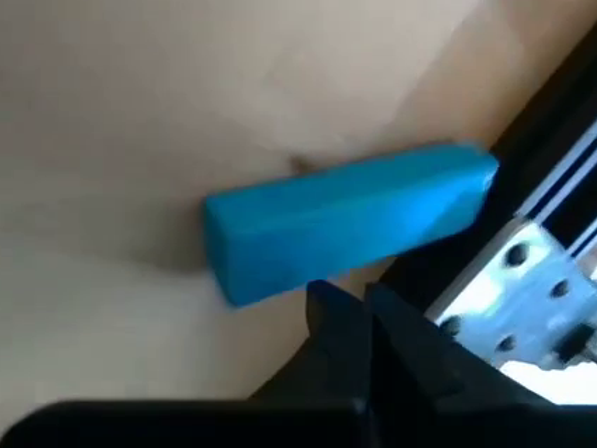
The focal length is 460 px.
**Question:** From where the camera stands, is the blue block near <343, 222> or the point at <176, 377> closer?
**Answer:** The blue block near <343, 222>

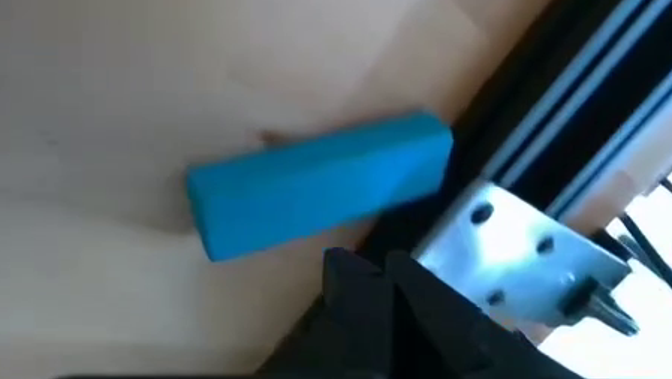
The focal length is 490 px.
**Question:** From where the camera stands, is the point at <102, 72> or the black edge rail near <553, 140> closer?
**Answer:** The point at <102, 72>

